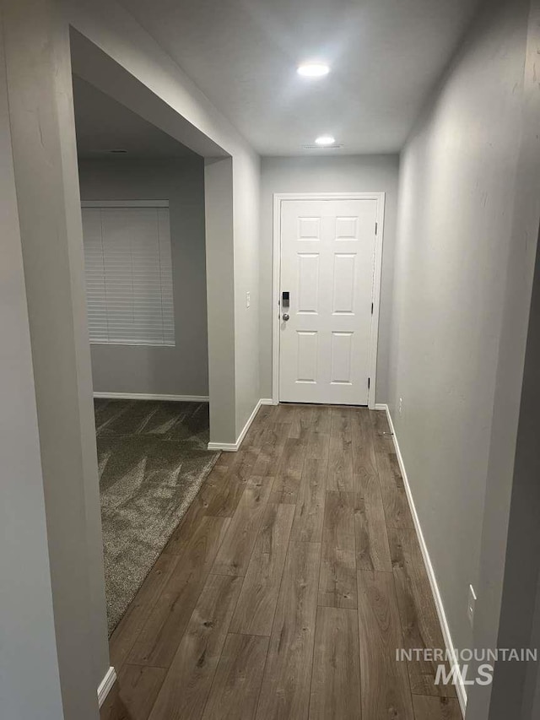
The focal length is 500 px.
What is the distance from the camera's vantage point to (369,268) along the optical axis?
4.74 metres

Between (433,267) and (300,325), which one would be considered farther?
(300,325)

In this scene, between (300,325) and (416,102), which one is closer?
(416,102)

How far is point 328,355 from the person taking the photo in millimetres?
4973

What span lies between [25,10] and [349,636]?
2.30 meters

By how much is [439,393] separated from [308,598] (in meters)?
1.10

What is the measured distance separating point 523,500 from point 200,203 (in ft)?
14.1

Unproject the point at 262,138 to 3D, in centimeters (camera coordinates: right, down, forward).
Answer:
(-6, -170, 383)

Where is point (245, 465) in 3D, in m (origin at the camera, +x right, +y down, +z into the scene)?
(-0.18, 0.78, 3.67)

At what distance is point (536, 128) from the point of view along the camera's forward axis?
41.2 inches

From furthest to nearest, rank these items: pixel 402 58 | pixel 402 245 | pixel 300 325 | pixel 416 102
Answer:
pixel 300 325
pixel 402 245
pixel 416 102
pixel 402 58

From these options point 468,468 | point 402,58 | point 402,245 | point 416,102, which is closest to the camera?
point 468,468

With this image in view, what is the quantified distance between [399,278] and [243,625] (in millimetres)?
2974

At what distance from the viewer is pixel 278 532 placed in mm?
2789

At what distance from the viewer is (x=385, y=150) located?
432cm

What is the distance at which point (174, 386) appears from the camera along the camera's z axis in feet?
17.2

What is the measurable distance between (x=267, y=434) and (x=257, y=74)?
277 cm

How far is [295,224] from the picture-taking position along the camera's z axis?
4.74 m

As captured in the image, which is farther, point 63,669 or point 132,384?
point 132,384

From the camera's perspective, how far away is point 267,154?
449 cm

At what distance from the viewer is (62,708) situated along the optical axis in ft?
4.49

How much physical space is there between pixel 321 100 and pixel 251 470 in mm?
2424

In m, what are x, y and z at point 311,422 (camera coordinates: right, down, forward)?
(0.39, 0.58, 4.59)
